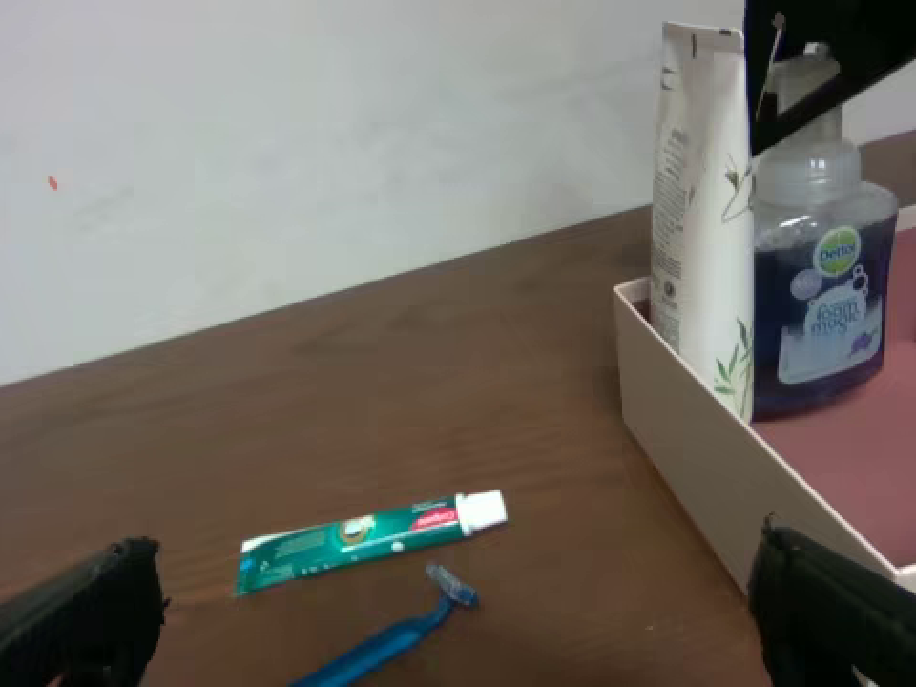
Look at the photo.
Of the white tube and the soap bottle, the object closer to the gripper's fingertips is the white tube.
In this photo, the way the toothpaste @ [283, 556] must go, left or right, to reach the soap bottle is right.
